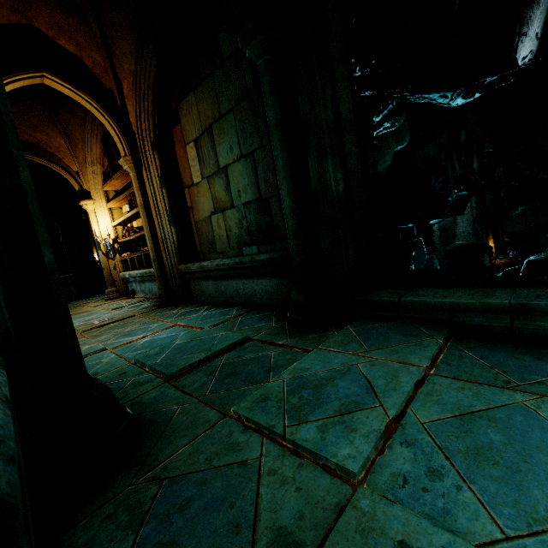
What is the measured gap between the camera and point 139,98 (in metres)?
5.41

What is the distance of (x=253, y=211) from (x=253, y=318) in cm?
192

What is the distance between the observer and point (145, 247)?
7406 millimetres

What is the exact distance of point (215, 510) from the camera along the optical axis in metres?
1.14

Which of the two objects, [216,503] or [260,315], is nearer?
[216,503]

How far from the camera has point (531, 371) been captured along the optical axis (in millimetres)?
1694

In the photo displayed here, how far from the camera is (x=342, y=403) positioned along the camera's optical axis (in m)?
1.62

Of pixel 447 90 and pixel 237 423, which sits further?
pixel 447 90

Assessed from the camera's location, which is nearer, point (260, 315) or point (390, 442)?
point (390, 442)

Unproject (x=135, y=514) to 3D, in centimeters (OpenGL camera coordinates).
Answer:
(-60, -105, -119)

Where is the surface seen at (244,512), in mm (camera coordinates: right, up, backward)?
(-120, -966, -1110)

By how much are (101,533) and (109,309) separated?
6929mm

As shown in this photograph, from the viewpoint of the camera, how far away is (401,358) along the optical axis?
200 centimetres

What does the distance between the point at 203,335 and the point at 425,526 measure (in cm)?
285

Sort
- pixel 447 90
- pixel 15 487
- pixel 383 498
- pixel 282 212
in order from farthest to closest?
pixel 447 90 → pixel 282 212 → pixel 383 498 → pixel 15 487

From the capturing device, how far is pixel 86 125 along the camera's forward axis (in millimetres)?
7570

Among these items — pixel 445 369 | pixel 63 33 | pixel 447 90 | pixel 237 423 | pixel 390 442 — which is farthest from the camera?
pixel 447 90

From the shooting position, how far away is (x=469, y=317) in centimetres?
240

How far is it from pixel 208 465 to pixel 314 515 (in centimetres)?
60

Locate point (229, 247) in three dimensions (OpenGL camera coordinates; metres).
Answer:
(-0.89, 0.52, -5.41)

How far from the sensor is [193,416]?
182cm

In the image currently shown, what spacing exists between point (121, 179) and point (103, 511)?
8470mm

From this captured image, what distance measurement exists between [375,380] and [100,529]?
1.57 meters
